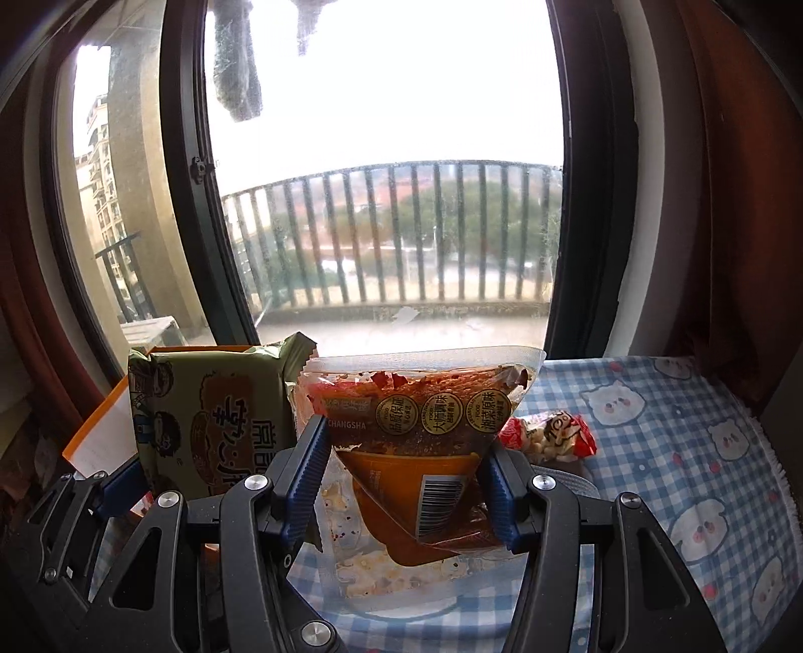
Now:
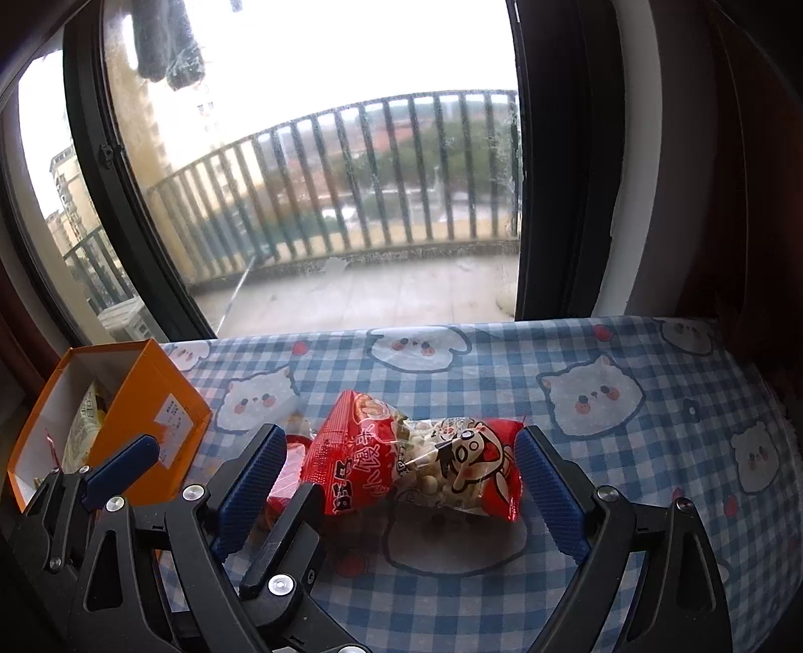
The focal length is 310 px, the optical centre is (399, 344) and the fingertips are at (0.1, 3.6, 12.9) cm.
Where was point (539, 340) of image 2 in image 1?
[576, 371]
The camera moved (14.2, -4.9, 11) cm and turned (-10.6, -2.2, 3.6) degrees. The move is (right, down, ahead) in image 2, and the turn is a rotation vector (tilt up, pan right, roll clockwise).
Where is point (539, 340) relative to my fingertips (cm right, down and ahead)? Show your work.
In image 1: (576, 371)
Lens distortion: too large to triangulate
Depth ≈ 29.2 cm
Right of the camera ≈ 14.1 cm
Down from the camera ≈ -0.4 cm
From the fingertips = (right, down, depth) − fingertips = (14.1, -0.4, 29.2) − (0.1, 3.6, 12.9) = (14.0, -4.0, 16.3) cm
Between the fingers? no
